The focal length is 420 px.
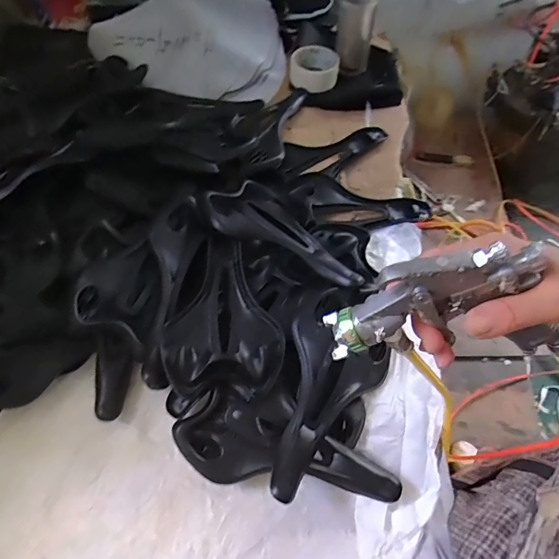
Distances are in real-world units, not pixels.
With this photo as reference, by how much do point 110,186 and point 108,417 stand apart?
31.9 cm

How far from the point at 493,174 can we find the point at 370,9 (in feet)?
3.661

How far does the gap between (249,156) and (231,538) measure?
531 millimetres

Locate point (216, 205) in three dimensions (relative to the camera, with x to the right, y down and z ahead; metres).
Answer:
(-0.089, -0.106, 0.593)

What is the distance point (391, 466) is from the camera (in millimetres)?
512

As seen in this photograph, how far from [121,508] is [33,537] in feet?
0.335

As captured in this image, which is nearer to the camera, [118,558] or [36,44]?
[118,558]

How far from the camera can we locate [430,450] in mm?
513

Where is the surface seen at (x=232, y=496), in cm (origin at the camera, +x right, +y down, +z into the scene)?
(-5.7, 26.3, 50.7)

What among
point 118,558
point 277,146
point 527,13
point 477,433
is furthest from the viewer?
point 527,13

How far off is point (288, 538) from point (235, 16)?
920 millimetres

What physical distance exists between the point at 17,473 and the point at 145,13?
2.986ft

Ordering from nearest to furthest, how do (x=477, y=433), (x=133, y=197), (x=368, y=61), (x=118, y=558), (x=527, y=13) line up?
(x=118, y=558), (x=133, y=197), (x=368, y=61), (x=477, y=433), (x=527, y=13)

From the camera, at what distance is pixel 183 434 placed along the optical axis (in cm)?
48.2

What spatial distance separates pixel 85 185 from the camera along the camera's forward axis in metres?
0.578

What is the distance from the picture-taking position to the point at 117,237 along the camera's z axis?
57.5 cm

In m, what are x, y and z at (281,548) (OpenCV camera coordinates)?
(0.003, 0.311, 0.485)

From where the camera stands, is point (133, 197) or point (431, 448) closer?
point (431, 448)

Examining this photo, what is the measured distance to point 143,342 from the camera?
532mm

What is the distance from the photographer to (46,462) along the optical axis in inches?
20.38

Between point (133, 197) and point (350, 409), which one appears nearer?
point (350, 409)

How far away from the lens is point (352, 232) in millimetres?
635

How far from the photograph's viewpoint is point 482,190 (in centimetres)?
169.4
